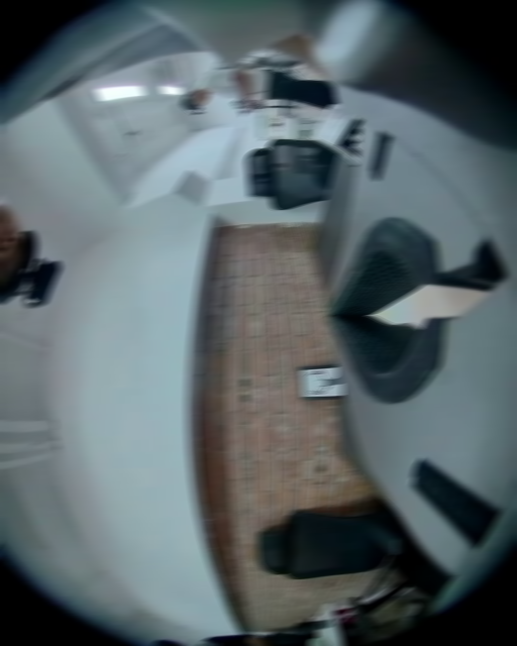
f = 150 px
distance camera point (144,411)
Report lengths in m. ~0.540 meters.
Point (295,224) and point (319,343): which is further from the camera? Point (295,224).
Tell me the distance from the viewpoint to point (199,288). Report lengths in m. ~0.737 meters.
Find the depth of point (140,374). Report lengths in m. ~0.595 meters.
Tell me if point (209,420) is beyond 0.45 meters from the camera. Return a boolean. True
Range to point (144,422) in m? ~0.523 meters.
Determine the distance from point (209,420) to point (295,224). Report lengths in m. ~1.334 meters.
